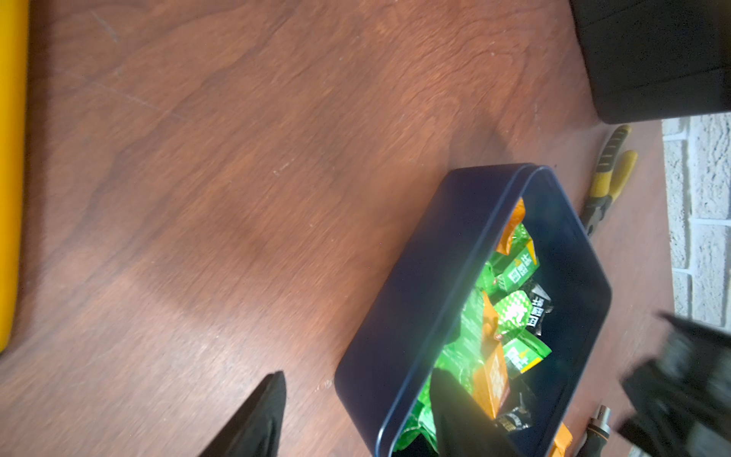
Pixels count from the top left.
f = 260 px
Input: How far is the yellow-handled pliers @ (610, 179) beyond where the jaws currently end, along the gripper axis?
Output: about 24.6 cm
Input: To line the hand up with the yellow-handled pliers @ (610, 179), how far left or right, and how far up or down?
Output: 30.7 cm to the right, then 0.1 cm up
